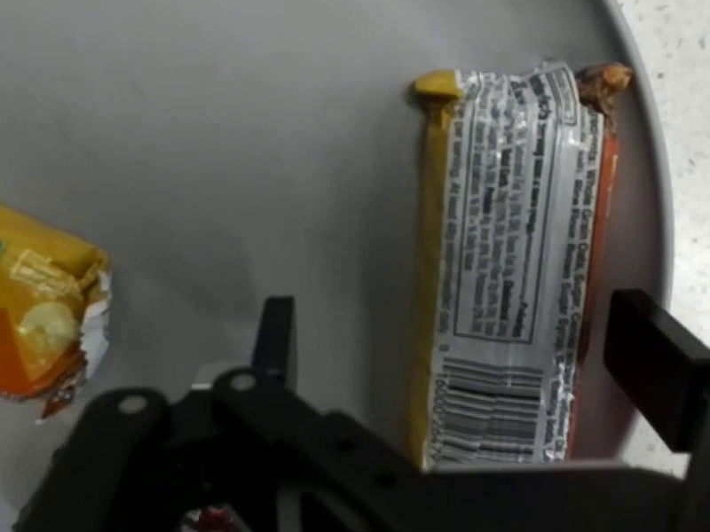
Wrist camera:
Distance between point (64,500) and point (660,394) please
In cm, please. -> 11.5 cm.
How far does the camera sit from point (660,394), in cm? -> 13.8 cm.
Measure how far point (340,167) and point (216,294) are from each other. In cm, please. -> 4.9 cm.
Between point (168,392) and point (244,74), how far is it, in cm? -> 9.1 cm.
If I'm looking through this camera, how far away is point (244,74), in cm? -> 16.4 cm.
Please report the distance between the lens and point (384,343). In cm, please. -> 18.1 cm.
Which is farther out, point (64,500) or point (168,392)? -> Point (168,392).
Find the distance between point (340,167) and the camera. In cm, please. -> 17.0 cm.
